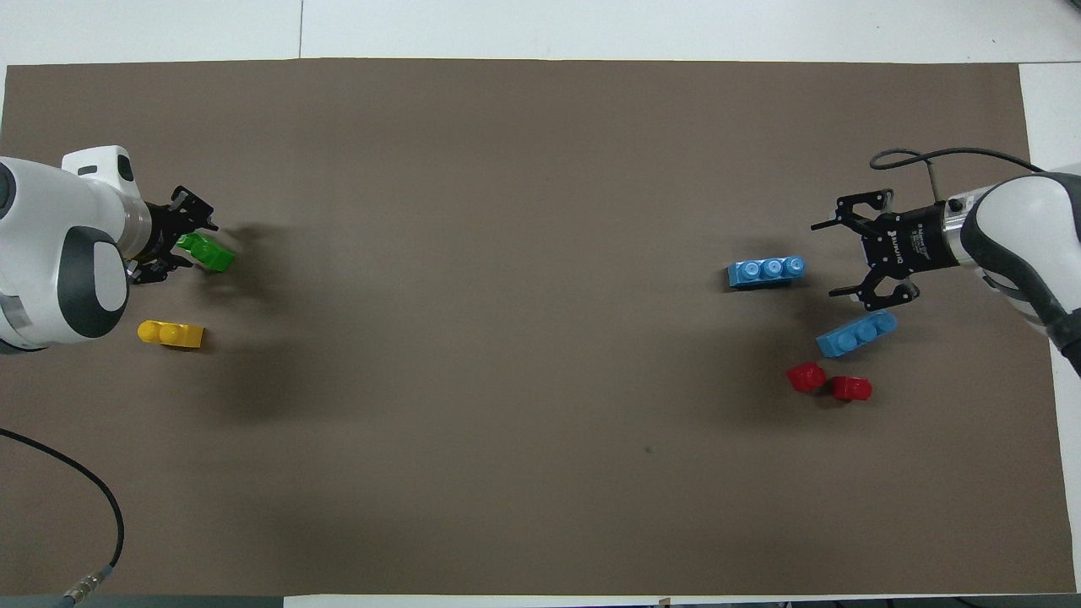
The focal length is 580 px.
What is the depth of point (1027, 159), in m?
0.883
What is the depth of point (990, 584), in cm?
81.4
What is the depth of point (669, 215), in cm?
87.6
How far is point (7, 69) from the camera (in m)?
0.914
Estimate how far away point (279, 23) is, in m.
0.913
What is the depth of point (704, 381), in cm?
84.7
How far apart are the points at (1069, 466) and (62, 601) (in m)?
1.190
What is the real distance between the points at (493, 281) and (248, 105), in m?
0.465
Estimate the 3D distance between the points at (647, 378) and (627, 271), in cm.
16.1
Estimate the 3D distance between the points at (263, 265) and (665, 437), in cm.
64.3
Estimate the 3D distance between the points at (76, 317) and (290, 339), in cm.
31.3
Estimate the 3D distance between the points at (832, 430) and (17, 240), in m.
0.974
